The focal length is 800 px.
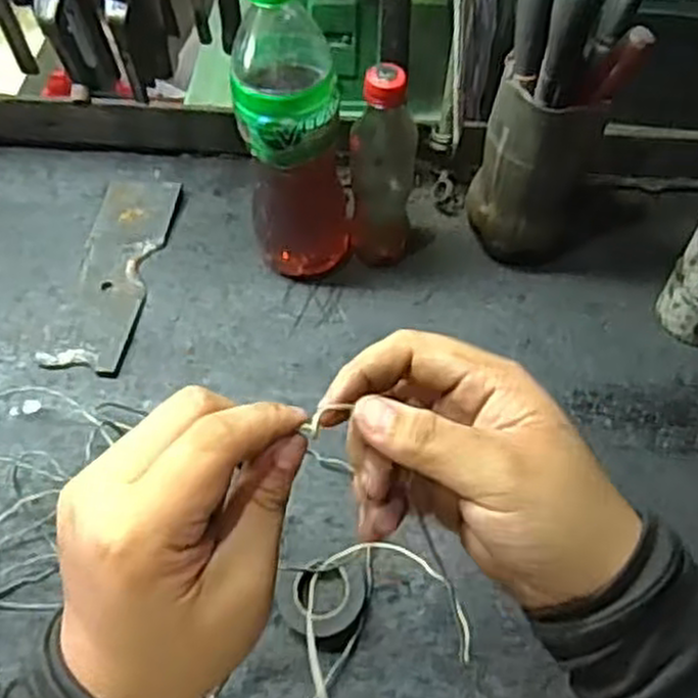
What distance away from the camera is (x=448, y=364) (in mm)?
289

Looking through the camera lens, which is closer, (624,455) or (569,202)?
(624,455)

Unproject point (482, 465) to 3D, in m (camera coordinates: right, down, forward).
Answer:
(0.044, 0.038, 0.264)

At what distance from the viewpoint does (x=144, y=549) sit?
0.247 metres

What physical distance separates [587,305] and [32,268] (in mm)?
496

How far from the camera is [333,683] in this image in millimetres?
538

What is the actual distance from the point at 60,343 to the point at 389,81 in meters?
0.346

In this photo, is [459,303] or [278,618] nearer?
[278,618]

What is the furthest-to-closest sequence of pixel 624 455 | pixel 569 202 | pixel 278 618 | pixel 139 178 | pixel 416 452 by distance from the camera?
pixel 139 178
pixel 569 202
pixel 624 455
pixel 278 618
pixel 416 452

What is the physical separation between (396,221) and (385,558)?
0.283 m

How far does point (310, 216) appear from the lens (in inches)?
26.01

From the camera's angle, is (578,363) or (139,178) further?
(139,178)

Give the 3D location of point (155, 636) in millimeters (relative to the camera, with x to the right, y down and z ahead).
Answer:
(-60, 89, 258)

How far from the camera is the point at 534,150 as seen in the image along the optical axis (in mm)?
600

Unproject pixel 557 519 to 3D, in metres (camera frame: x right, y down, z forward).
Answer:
(0.070, 0.056, 0.267)

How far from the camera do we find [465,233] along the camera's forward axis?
736 mm

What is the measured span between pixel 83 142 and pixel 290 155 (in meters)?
0.303

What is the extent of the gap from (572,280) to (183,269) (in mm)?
350

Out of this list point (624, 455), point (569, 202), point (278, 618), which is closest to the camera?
point (278, 618)

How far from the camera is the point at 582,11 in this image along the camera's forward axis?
19.55 inches

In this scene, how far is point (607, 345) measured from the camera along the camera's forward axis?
67.6 centimetres

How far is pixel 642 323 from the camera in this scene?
2.254 ft

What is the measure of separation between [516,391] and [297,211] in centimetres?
40.3
